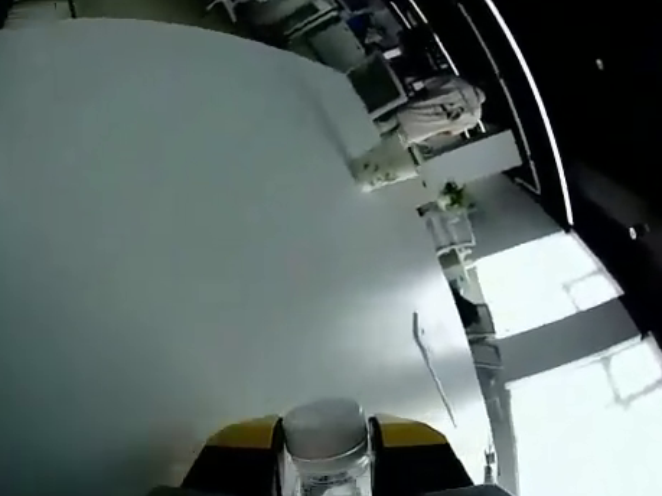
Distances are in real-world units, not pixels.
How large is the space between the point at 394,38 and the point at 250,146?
10.767ft

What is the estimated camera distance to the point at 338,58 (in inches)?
155.70

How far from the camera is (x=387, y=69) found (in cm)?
184.9

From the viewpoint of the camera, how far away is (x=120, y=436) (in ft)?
0.23

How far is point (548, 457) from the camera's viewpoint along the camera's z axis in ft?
5.07

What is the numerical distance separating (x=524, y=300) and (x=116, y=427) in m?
4.04

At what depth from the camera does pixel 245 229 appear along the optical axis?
0.583 feet

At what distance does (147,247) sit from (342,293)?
17.4cm

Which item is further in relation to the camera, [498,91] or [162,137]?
[498,91]

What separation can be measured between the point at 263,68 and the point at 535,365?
10.707 feet

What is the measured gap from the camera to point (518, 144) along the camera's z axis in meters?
4.77

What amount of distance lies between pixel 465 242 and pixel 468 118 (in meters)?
1.47

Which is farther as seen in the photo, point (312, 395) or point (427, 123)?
point (427, 123)

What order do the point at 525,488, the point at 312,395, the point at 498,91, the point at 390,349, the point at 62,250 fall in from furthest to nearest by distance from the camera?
1. the point at 498,91
2. the point at 525,488
3. the point at 390,349
4. the point at 312,395
5. the point at 62,250

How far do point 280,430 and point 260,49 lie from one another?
392 mm

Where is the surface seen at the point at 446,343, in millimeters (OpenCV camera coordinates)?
(266, 211, 637)

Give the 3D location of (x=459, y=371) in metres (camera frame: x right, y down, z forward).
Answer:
(0.341, 0.311, 0.701)

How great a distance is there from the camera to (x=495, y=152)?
483.7 centimetres

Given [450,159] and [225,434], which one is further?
[450,159]

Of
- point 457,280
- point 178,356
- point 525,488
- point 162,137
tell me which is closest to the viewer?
point 178,356

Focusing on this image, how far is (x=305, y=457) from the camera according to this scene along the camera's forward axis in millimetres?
89

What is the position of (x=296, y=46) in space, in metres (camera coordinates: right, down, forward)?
(-0.409, -2.655, 3.345)

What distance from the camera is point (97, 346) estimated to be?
0.08 metres
